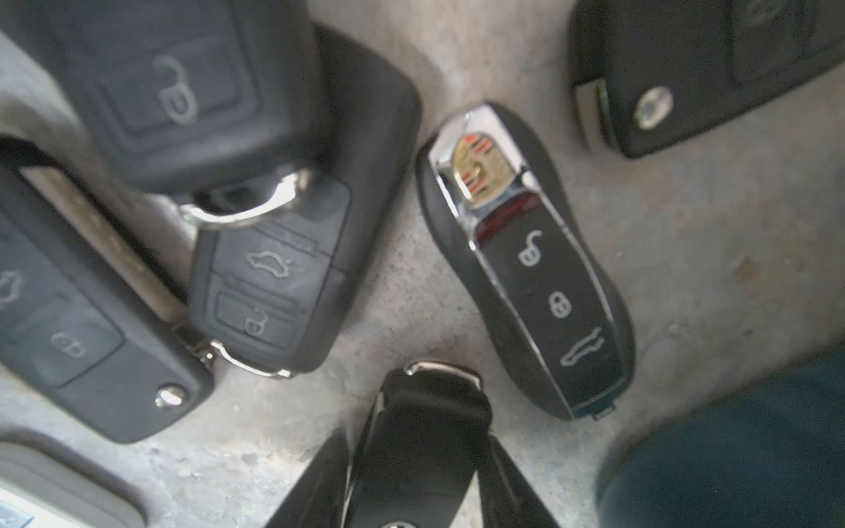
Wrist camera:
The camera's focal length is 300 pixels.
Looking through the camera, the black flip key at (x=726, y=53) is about 5.6 centimeters away.
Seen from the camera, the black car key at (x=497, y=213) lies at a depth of 6.2 centimeters.
